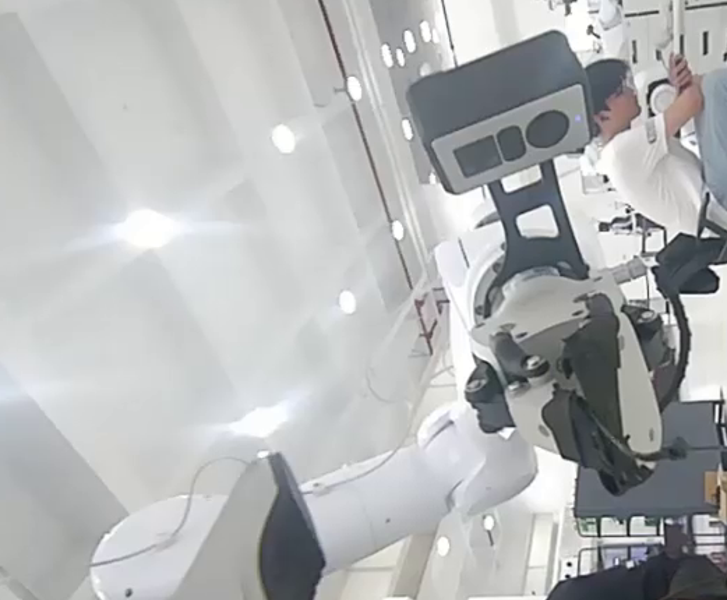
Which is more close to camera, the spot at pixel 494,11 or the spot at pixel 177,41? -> The spot at pixel 177,41
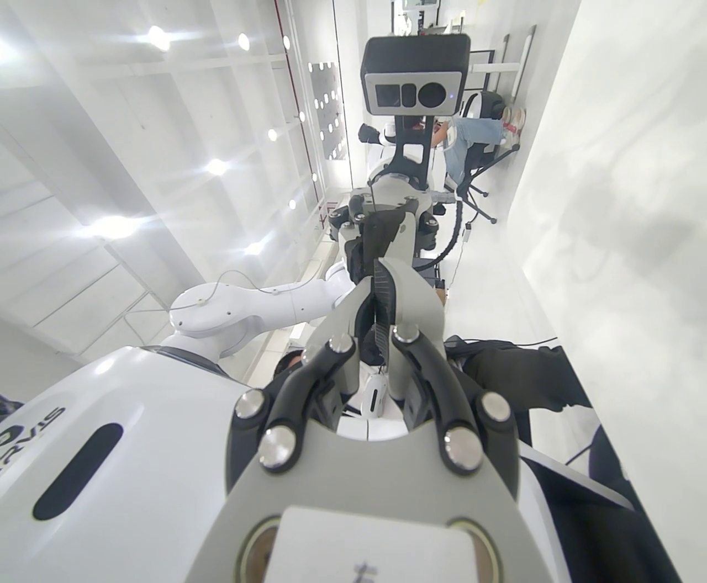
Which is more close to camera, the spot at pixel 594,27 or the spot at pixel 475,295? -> The spot at pixel 594,27
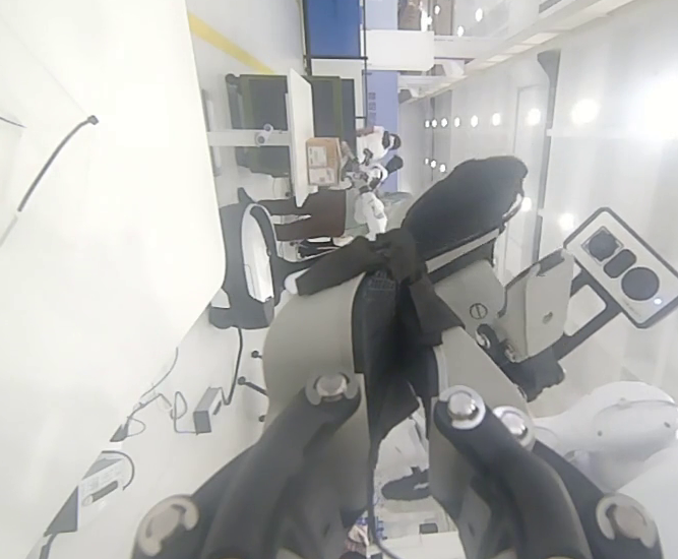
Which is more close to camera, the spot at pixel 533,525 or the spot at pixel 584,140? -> The spot at pixel 533,525
